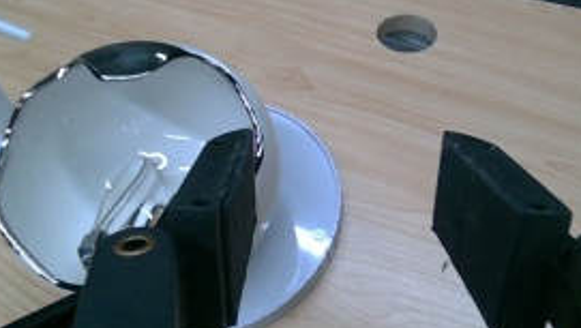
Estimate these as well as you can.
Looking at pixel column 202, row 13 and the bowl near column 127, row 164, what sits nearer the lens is the bowl near column 127, row 164.
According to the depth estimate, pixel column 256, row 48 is 39 centimetres from the camera.
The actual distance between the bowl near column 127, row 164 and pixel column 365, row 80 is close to 18 centimetres.
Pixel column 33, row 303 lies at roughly 28 centimetres from the camera.
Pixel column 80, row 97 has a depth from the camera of 25 centimetres.
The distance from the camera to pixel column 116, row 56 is 22 centimetres.
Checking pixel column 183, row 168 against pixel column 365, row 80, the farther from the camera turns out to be pixel column 365, row 80.
